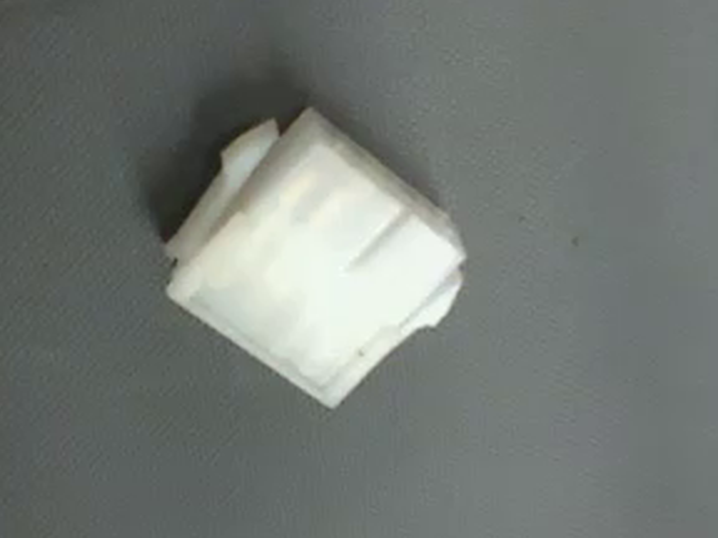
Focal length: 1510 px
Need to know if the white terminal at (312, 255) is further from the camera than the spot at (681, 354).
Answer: no
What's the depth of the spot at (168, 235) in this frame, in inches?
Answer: 6.9 inches
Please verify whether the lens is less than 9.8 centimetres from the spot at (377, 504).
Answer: no
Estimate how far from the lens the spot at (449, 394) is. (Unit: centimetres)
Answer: 19.1 centimetres
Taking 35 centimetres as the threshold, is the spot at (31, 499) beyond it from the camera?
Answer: no
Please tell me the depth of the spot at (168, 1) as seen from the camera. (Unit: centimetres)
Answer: 16.2 centimetres
